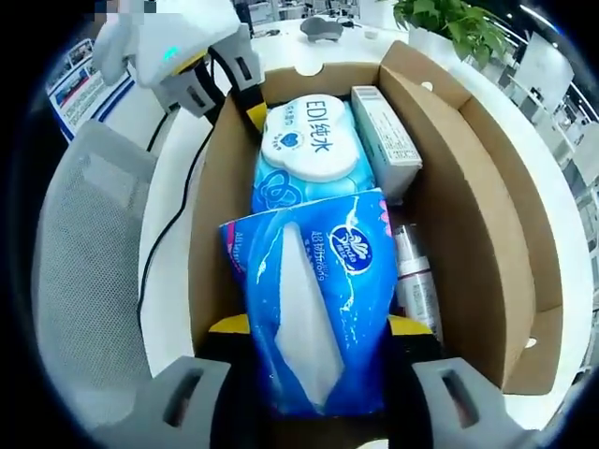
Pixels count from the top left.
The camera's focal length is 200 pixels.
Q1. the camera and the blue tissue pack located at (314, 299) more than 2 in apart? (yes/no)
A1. Yes

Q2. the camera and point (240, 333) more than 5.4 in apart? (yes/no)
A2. No

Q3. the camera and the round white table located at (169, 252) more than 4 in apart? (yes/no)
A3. Yes

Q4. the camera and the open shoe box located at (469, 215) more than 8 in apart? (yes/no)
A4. No

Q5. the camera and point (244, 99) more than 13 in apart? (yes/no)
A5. No

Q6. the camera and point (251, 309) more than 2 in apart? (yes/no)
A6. Yes

